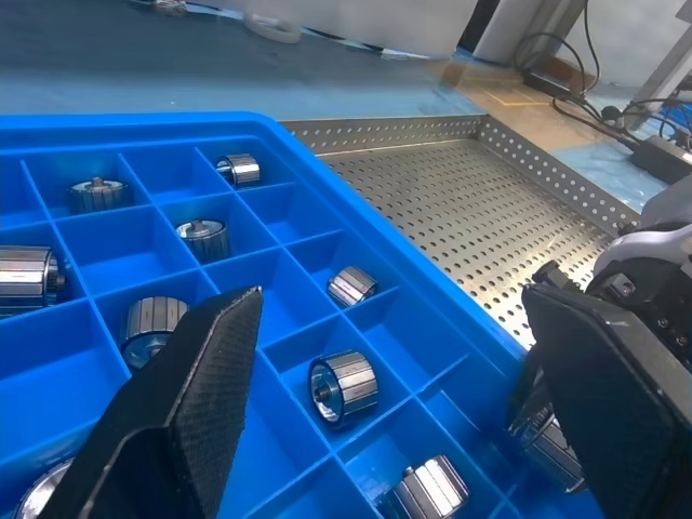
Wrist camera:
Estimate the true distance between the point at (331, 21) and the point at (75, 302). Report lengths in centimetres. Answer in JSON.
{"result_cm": 68.1}

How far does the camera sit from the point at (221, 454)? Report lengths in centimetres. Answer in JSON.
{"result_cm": 7.5}

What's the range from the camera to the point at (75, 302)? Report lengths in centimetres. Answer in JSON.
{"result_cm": 17.8}

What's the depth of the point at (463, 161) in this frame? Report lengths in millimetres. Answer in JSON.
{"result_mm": 543}

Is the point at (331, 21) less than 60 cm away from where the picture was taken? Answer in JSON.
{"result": false}

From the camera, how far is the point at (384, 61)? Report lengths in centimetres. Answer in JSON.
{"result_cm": 75.2}

